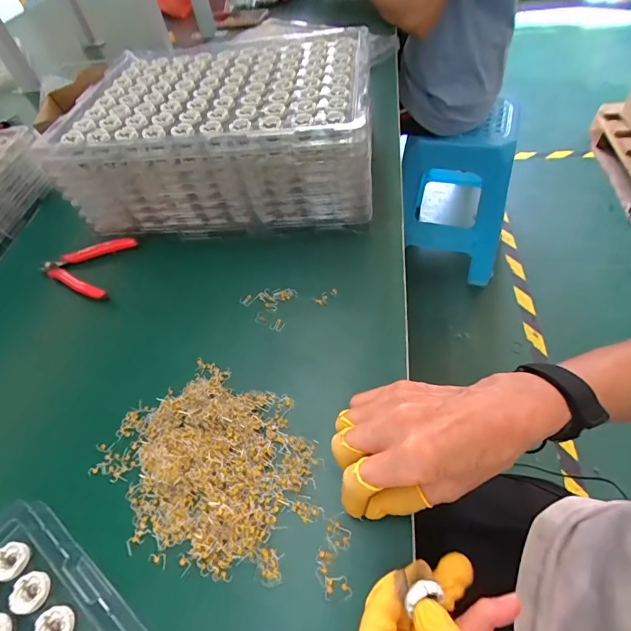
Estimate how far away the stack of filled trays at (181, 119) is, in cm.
49.3
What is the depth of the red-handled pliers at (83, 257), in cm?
45.8
